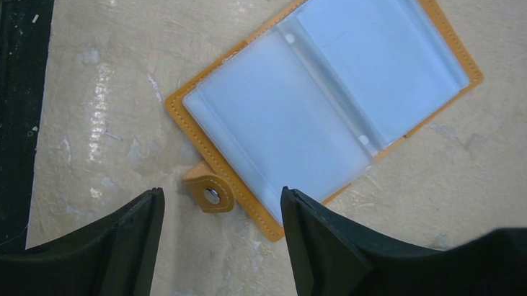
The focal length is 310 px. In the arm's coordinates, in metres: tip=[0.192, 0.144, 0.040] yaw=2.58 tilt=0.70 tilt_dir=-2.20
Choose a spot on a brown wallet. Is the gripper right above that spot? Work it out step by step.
Brown wallet: at (213, 182)
Spot straight below the gripper: (221, 200)
Gap right in the picture ≈ -0.004 m
Gap up in the picture ≈ 0.009 m
Picture right, in the arm's axes = (cos(yaw), sin(yaw)) = (cos(2.58), sin(2.58)) = (-0.846, 0.533)
Picture up, in the arm's axes = (-sin(yaw), cos(yaw)) = (-0.533, -0.846)
Move = gap right × picture right + gap up × picture up = -0.004 × (-0.846, 0.533) + 0.009 × (-0.533, -0.846) = (-0.001, -0.010) m
New position = tip + move = (0.192, 0.144) + (-0.001, -0.010) = (0.191, 0.134) m
Length of the move = √((-0.001)² + (-0.010)²) = 0.010 m
Lined up (within 0.02 m)? 0.010 < 0.02, so yes
